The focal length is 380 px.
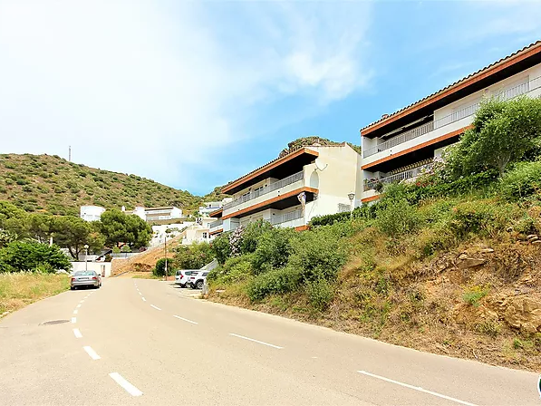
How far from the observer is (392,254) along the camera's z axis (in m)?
12.9

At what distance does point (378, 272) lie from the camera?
12271mm

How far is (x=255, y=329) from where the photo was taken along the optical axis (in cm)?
1159

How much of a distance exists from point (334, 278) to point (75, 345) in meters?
8.47

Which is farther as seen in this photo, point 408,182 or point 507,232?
point 408,182

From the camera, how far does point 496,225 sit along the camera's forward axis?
1058 centimetres

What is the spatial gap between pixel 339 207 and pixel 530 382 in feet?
72.9

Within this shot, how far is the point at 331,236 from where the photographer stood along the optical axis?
55.3ft

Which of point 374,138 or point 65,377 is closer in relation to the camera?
point 65,377

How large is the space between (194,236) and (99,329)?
5763cm

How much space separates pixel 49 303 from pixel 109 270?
42460mm

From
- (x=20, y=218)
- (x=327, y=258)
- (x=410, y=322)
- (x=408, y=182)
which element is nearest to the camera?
(x=410, y=322)

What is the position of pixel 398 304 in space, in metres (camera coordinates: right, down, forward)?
(3.58, 2.86, 10.73)

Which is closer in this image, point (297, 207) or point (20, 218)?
point (297, 207)

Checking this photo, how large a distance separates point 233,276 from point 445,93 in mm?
16361

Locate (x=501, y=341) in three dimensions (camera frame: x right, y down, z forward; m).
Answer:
(4.85, 2.91, 8.09)

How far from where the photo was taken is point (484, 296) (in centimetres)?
905

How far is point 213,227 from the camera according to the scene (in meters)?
46.2

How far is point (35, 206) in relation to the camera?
7704cm

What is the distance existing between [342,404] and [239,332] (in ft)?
20.4

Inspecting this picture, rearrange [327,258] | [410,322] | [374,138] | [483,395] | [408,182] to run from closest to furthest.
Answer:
[483,395]
[410,322]
[327,258]
[408,182]
[374,138]

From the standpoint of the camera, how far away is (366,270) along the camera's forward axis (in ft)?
42.0

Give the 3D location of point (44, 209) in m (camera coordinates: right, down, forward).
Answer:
(-46.99, 1.43, 77.70)
